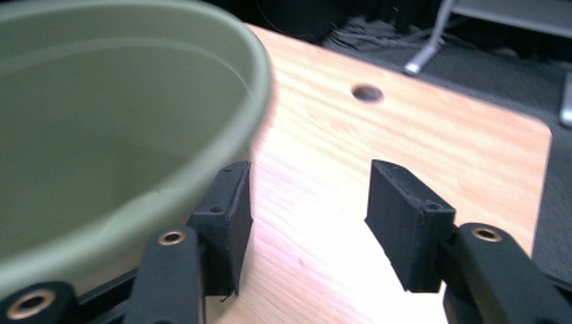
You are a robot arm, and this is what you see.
Q1. From the camera's point of view, is the surface at x=552, y=267 or the surface at x=308, y=122 farther away?
A1. the surface at x=552, y=267

Q2. Is the surface at x=397, y=23 nearer than 900 mm to the camera or not? True or false?
A2. false

Q3. What is the distance between the surface at x=426, y=74 and the surface at x=420, y=247, measured point to point?
A3. 1886 mm

Q4. Please determine whether the surface at x=58, y=118 is closer to the camera than the surface at x=420, y=247. True or false?
A4. false

